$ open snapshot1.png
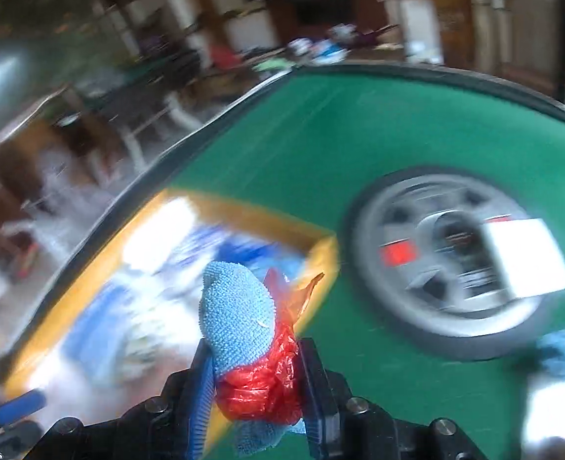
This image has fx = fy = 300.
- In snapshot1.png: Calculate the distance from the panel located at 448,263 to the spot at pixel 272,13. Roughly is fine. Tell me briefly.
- Close to 270 centimetres.
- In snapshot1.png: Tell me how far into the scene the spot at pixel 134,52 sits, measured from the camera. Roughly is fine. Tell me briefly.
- Roughly 264 centimetres from the viewpoint.
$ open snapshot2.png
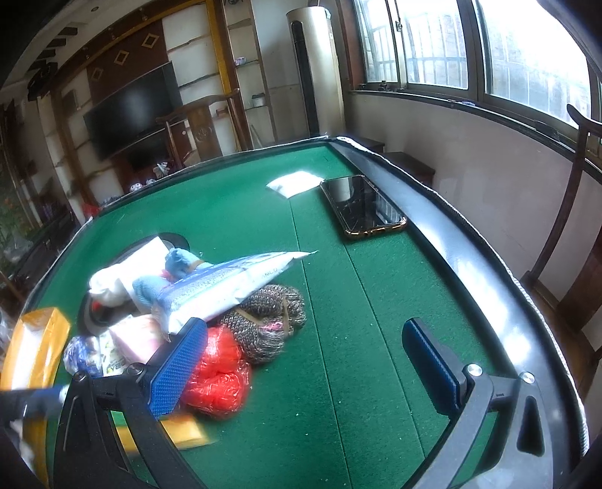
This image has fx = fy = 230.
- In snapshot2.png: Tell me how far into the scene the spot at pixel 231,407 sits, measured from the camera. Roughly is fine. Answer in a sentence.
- The spot at pixel 231,407 sits about 11 centimetres away.
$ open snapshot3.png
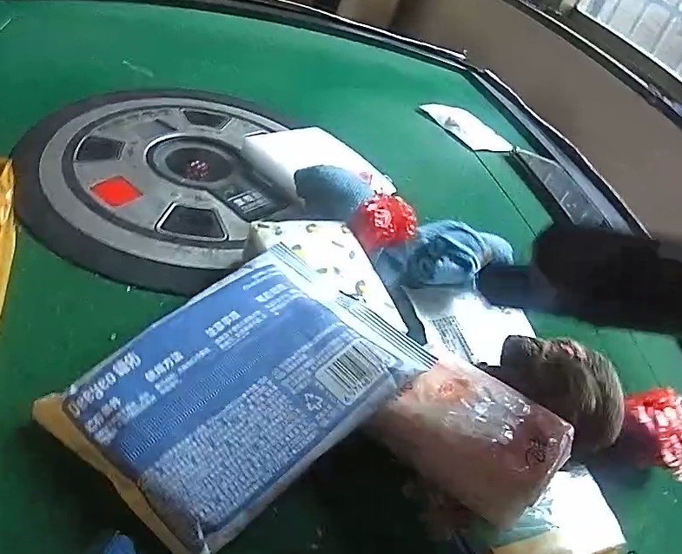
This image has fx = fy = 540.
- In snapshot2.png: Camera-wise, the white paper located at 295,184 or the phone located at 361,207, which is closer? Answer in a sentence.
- The phone is the nearer one.
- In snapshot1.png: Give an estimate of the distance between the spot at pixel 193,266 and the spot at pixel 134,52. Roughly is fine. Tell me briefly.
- About 346 centimetres.
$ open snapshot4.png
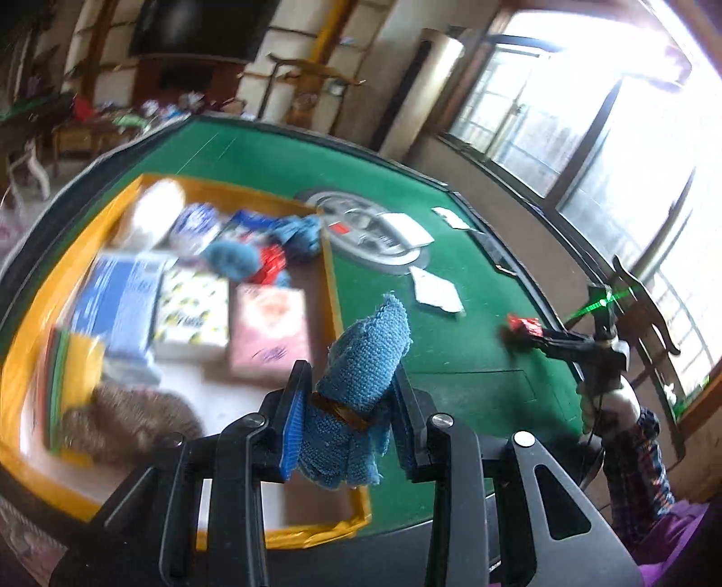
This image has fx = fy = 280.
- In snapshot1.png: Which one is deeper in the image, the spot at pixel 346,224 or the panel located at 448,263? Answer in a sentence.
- The spot at pixel 346,224 lies farther out.
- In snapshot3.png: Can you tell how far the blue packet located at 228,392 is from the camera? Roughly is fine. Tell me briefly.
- 17 centimetres from the camera.
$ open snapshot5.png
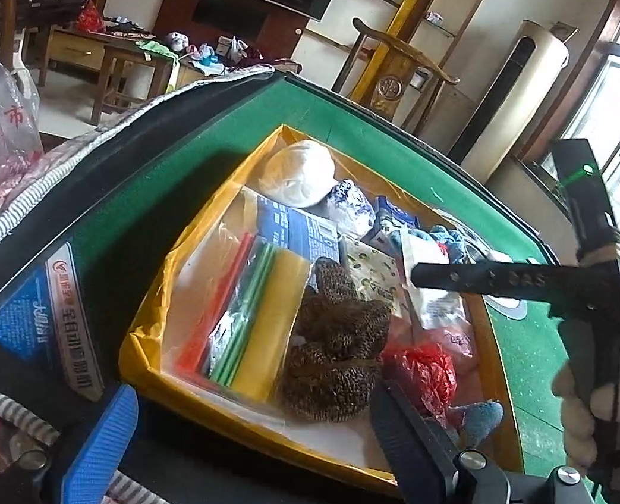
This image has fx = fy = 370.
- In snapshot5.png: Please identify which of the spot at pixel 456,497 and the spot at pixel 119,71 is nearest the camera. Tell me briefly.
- Looks like the spot at pixel 456,497.
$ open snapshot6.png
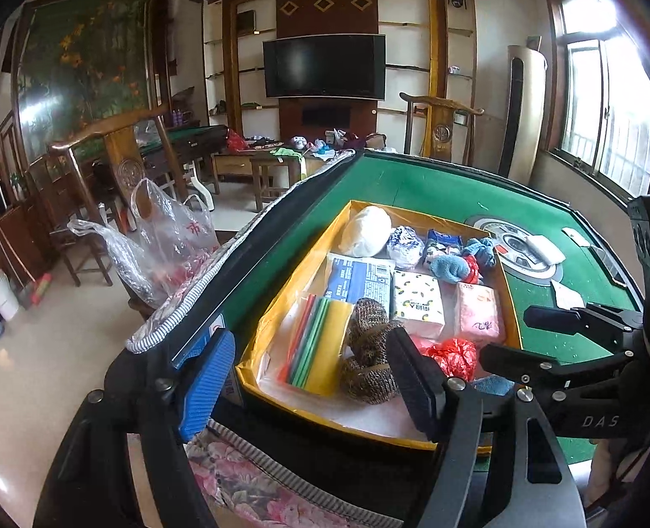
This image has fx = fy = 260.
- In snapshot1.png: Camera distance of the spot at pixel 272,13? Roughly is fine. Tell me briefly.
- Around 214 centimetres.
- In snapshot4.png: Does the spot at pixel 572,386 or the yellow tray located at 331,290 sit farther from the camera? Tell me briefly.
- The spot at pixel 572,386, I'd say.
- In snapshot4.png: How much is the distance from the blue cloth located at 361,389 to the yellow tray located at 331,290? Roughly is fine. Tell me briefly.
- 13 centimetres
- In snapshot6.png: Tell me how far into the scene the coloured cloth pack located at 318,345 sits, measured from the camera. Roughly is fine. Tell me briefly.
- About 19 centimetres from the camera.
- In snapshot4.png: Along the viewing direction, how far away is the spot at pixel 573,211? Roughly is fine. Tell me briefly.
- Roughly 99 centimetres.
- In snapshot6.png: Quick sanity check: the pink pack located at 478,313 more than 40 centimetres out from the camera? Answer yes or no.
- No.
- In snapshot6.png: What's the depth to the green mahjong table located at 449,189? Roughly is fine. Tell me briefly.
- Depth: 57 centimetres.
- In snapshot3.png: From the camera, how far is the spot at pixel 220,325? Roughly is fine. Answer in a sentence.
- It's 18 centimetres away.
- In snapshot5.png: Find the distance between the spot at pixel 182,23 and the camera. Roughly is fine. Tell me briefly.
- 217 centimetres.
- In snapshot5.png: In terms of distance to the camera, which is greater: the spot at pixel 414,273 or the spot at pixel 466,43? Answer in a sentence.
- The farther one is the spot at pixel 466,43.
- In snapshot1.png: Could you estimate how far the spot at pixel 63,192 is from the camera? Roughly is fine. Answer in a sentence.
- It's 56 centimetres away.
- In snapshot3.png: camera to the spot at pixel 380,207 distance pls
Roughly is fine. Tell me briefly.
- Around 28 centimetres.
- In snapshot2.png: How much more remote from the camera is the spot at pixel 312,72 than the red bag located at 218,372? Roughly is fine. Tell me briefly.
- by 129 centimetres
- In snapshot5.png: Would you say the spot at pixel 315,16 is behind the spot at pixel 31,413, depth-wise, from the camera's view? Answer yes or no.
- Yes.
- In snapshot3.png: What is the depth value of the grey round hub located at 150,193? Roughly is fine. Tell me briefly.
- About 28 centimetres from the camera.
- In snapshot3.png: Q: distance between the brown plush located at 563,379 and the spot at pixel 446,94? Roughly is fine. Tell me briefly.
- 47 centimetres
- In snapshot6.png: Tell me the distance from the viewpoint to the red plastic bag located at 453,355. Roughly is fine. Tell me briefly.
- About 17 centimetres from the camera.
